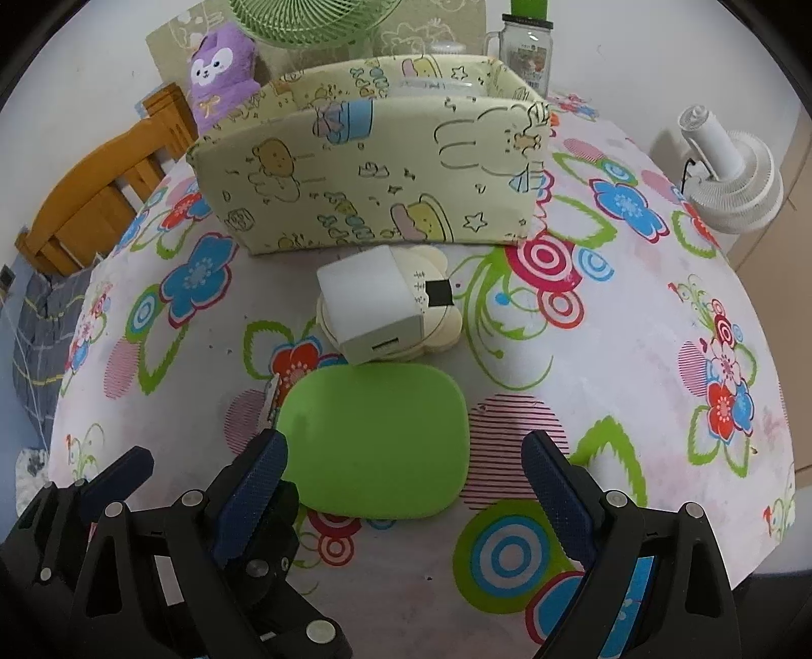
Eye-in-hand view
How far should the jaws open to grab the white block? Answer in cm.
Approximately 3.9 cm.
